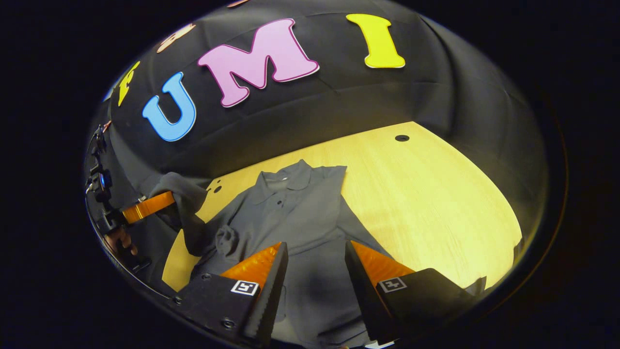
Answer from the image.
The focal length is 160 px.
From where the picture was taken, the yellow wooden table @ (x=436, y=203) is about 0.229 m away.
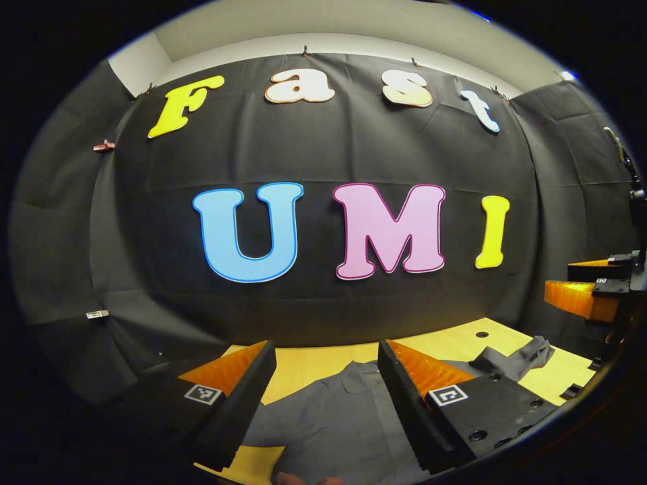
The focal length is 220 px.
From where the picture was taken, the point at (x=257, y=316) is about 0.665 m away.
